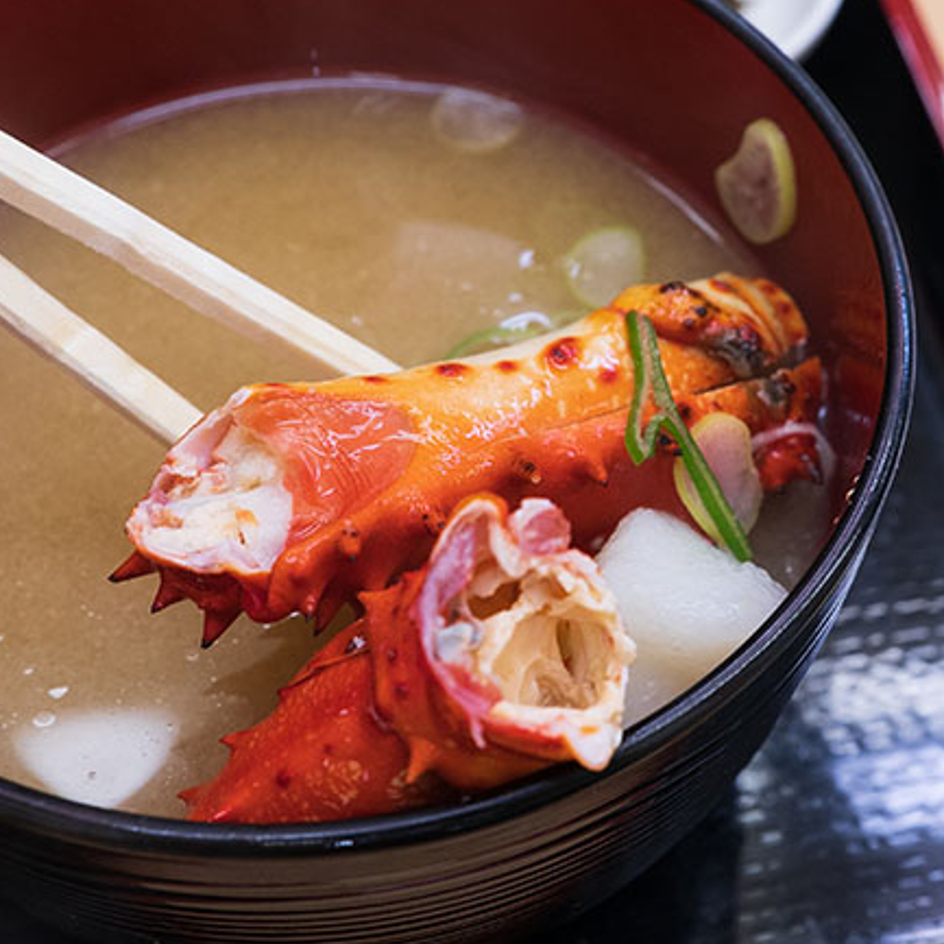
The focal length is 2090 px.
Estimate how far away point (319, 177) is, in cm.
27.6
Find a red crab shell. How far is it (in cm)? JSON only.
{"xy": [450, 445], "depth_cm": 20.8}
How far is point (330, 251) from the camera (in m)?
0.268
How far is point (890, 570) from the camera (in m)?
0.273
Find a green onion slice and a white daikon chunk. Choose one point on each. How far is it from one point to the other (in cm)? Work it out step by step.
Green onion slice: at (674, 428), depth ≈ 21.1 cm
White daikon chunk: at (679, 604), depth ≈ 20.7 cm
Offset across the image ≈ 1.8 cm
Depth offset = 21.1 - 20.7 = 0.4 cm
Straight-line distance = sqrt(offset across the image^2 + depth offset^2) = sqrt(1.8^2 + 0.4^2) = 1.8 cm
